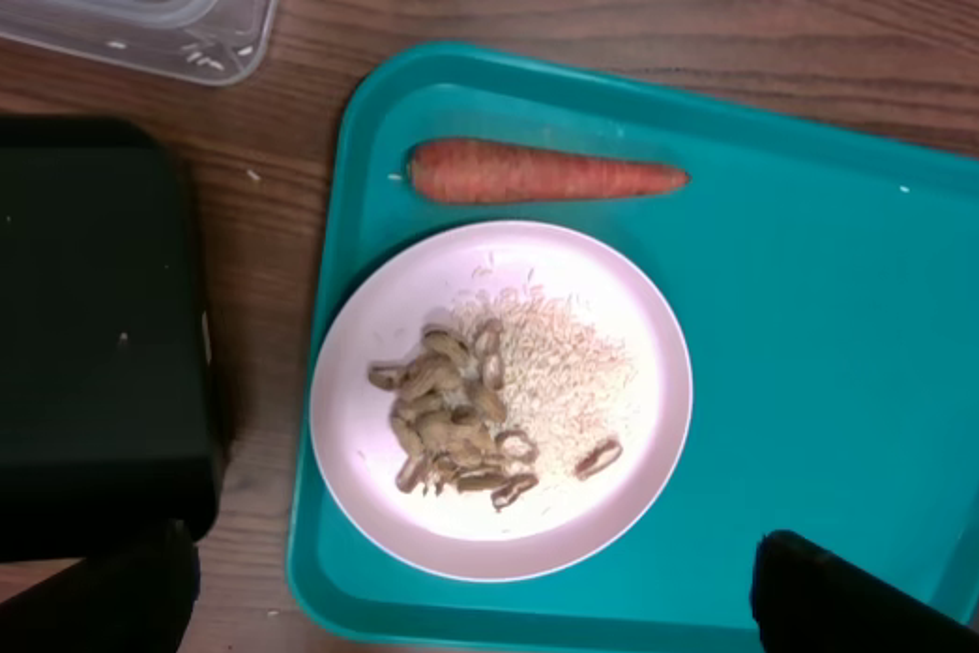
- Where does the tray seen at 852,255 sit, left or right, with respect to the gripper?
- Right.
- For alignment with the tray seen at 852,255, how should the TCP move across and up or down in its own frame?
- 19.7 centimetres right and 2.8 centimetres down.
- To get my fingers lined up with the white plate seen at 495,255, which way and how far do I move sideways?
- 0.8 centimetres right.
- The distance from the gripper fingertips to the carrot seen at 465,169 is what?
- 20.1 centimetres.
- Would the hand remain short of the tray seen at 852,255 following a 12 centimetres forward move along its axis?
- Yes.
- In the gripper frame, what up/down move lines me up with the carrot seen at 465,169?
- 2.2 centimetres up.
